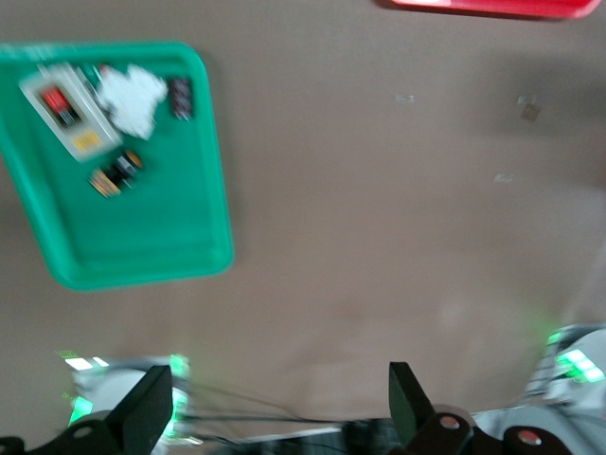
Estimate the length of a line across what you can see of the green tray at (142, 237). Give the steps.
True span ~ 33.5 cm
Edges: (97, 42), (127, 284)
Span in the image = sqrt((127 - 97)**2 + (284 - 42)**2) = 244 px
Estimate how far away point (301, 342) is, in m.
0.723
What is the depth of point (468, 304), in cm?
76.5
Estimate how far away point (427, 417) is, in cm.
11.1
